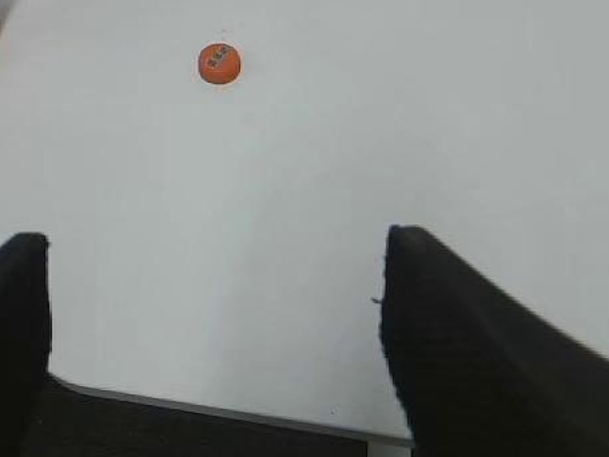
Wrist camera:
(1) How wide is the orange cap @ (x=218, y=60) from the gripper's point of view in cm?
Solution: 2.8
